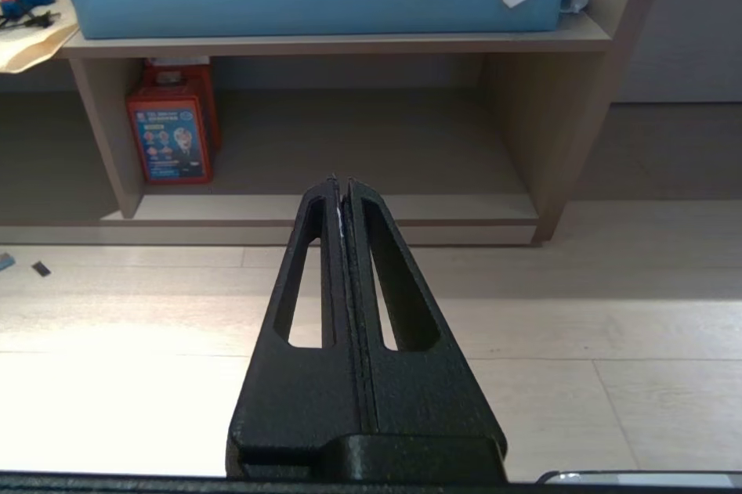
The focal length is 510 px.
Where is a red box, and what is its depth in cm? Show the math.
Location: (164, 107)
Opposite edges: (160, 86), (182, 182)
Apparent size = √((182 − 160)² + (182 − 86)²) = 98 px
Physical size ≈ 19.4 cm
Distance = focal length × physical size / apparent size = 510 × 19.4 / 98 = 101.0 cm
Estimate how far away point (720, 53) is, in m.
1.260
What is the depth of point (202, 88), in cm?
99.8
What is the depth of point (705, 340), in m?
0.844
